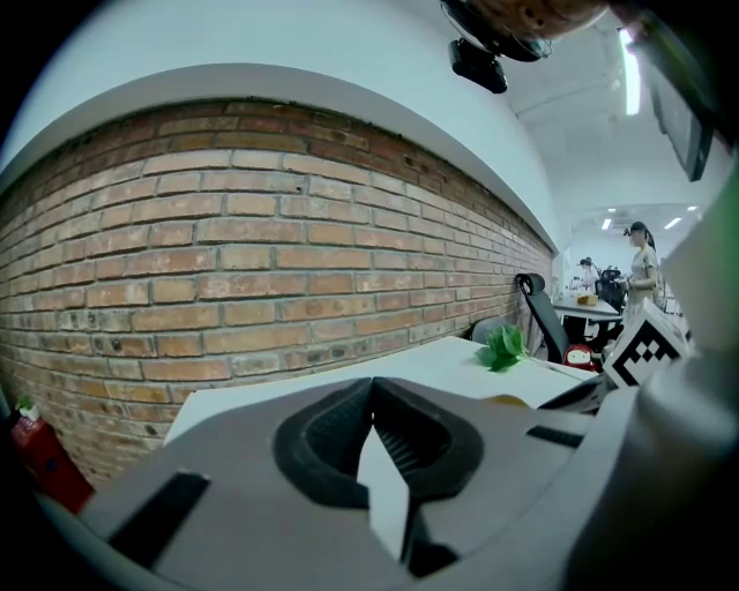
Question: What depth would a depth sensor at the camera report for the point at (336, 349) (cm)? Reply in plain English.
Answer: Roughly 41.7 centimetres from the viewpoint.

Question: What's the depth of the point at (218, 354) in this frame (cm)? Reply in plain English.
Answer: Approximately 28.7 centimetres.

Question: Camera-to-point at (224, 245) range (cm)? Reply in plain English.
Answer: About 28.5 centimetres.

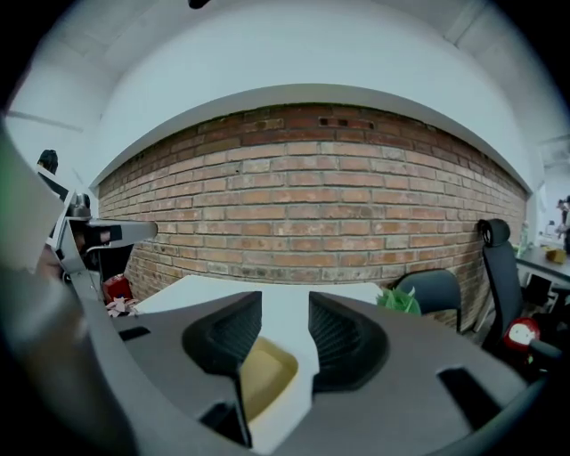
Question: What depth would a depth sensor at the camera report for the point at (320, 174) (cm)? Reply in plain English.
Answer: Roughly 44.0 centimetres from the viewpoint.

Question: What's the depth of the point at (197, 223) in this frame (cm)? Reply in plain English.
Answer: Approximately 51.5 centimetres.

Question: Camera-to-point at (316, 240) range (cm)? Reply in plain English.
Answer: About 46.1 centimetres.

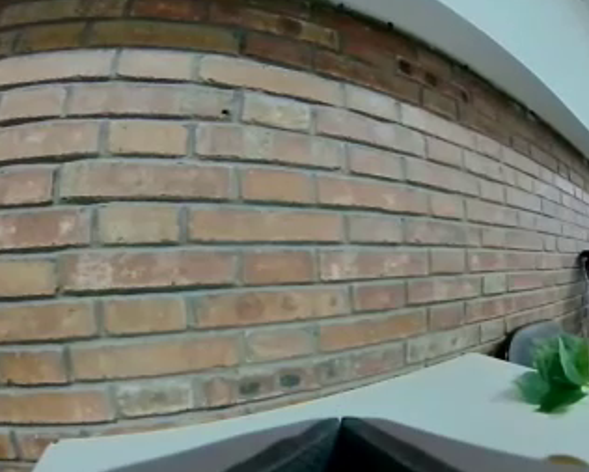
Question: What depth would a depth sensor at the camera report for the point at (446, 200) (cm)? Reply in plain English.
Answer: Roughly 52.9 centimetres from the viewpoint.

Question: What's the depth of the point at (209, 329) in this frame (cm)? Reply in plain English.
Answer: Approximately 36.3 centimetres.

Question: Camera-to-point at (183, 62) range (cm)? Reply in plain English.
Answer: About 38.4 centimetres.

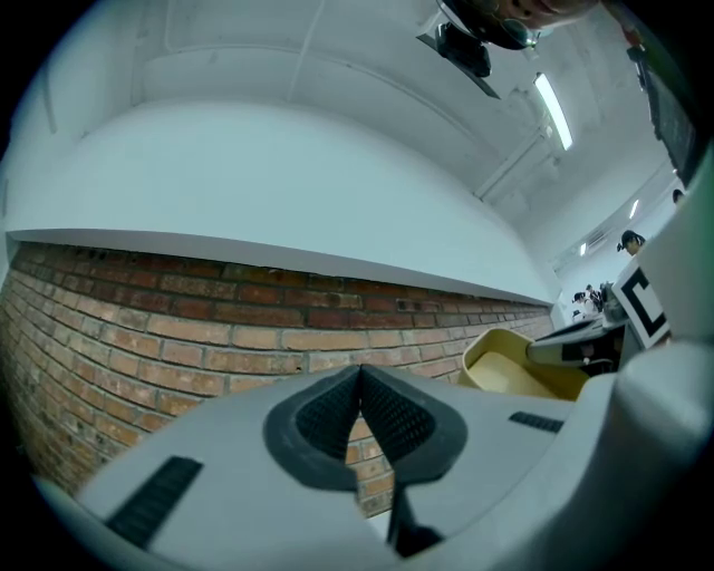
Question: What depth would a depth sensor at the camera report for the point at (204, 277) (cm)? Reply in plain English.
Answer: Roughly 35.0 centimetres from the viewpoint.

Question: What's the depth of the point at (374, 381) in this frame (cm)? Reply in plain English.
Answer: Approximately 9.2 centimetres.

Question: Camera-to-point at (471, 155) range (cm)? Reply in plain English.
Answer: About 149.3 centimetres.

